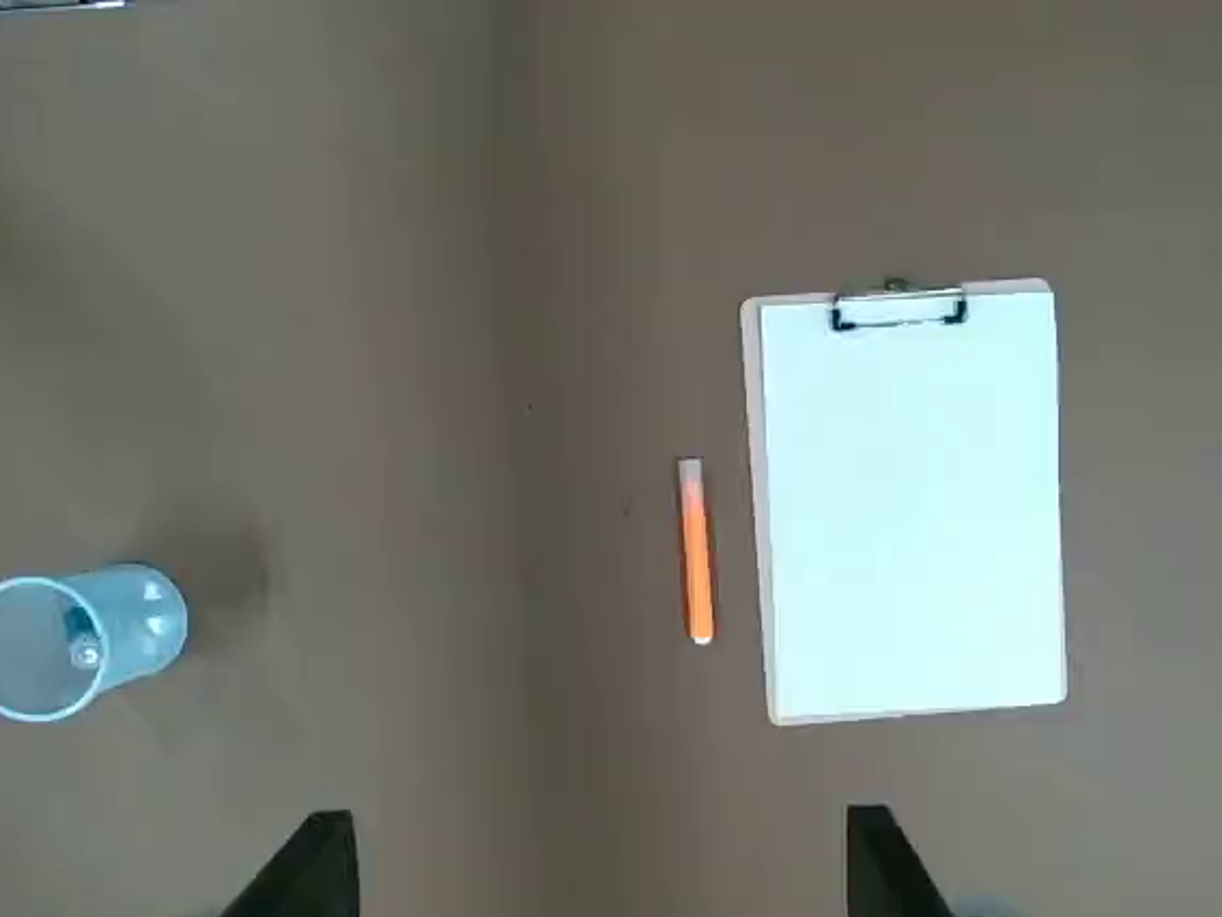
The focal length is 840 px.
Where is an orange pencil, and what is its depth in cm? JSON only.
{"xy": [691, 472], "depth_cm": 59.9}
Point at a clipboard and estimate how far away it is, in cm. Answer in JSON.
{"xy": [902, 399], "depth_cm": 59.9}
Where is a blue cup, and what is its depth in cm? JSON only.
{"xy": [52, 644], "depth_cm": 54.5}
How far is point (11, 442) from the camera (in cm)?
59.0
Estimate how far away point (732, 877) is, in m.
0.616
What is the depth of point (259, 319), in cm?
58.8
